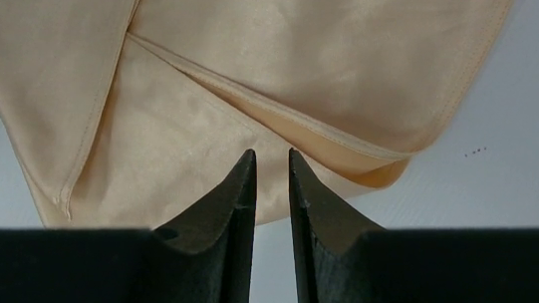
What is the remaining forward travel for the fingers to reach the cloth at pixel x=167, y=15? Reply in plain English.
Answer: Roughly 0.116 m ahead of the tips.
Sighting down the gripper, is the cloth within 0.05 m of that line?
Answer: no
